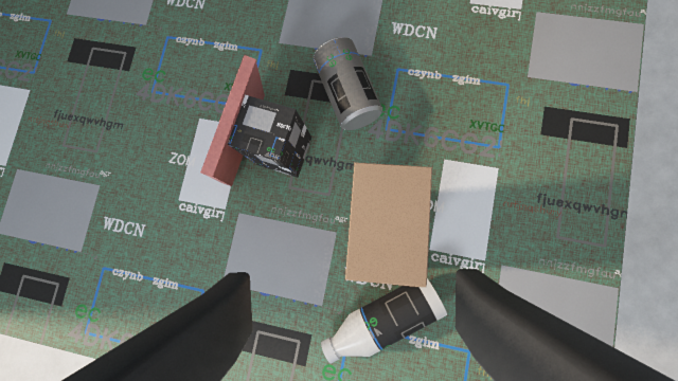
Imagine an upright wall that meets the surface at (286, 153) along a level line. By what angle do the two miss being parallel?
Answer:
0°
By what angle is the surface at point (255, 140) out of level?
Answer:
0°
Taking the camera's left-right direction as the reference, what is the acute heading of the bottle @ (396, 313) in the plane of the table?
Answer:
28°
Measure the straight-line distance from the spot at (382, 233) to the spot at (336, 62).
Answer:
30.3 cm
